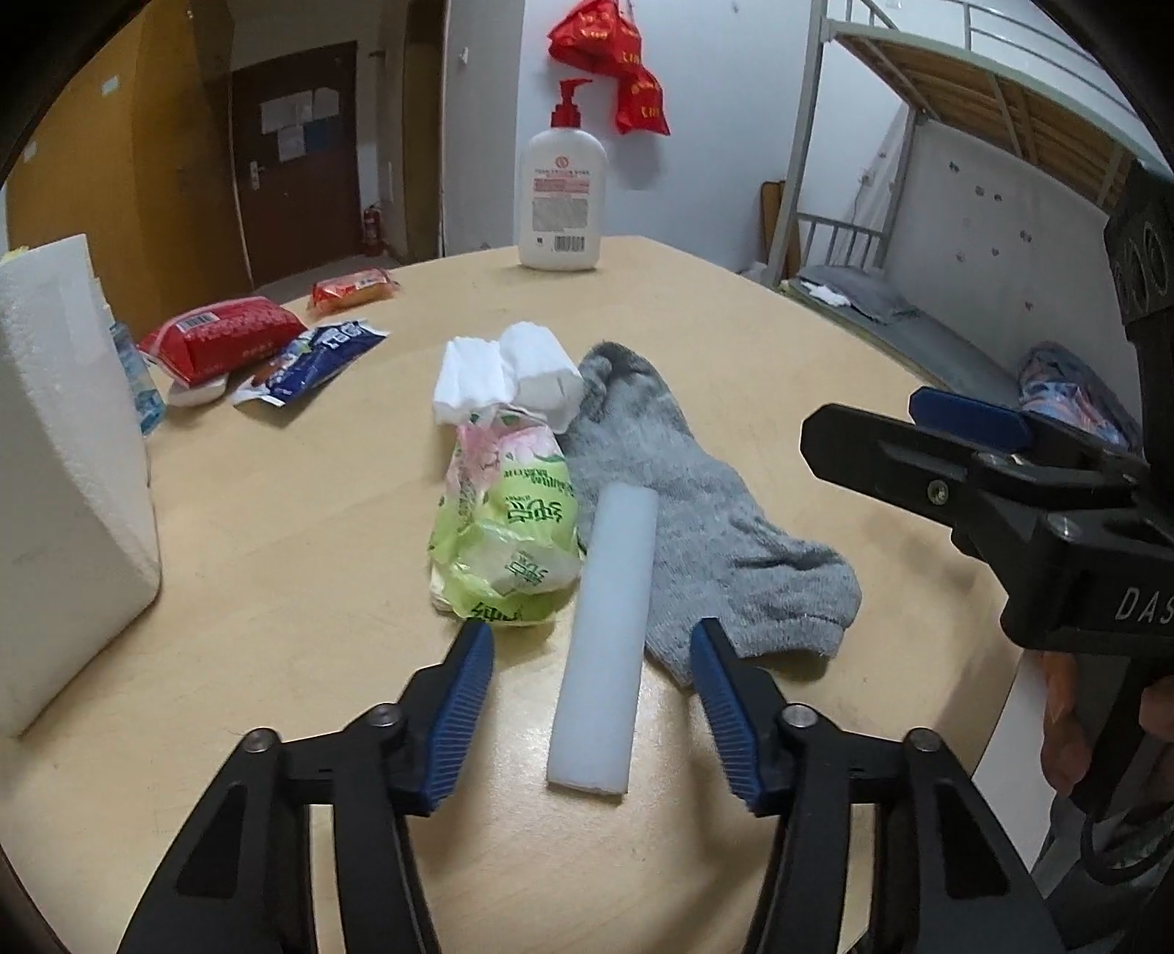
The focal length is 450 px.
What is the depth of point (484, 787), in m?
0.106
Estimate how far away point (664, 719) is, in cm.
12.4
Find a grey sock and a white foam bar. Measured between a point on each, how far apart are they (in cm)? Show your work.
Grey sock: pixel (776, 591), depth: about 14.0 cm
White foam bar: pixel (593, 730), depth: about 11.1 cm
Offset in the image plane: about 6.9 cm
Depth offset = 14.0 - 11.1 = 2.9 cm
Total distance = sqrt(offset in the image plane^2 + depth offset^2) = sqrt(6.9^2 + 2.9^2) = 7.5 cm
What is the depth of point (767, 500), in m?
0.192
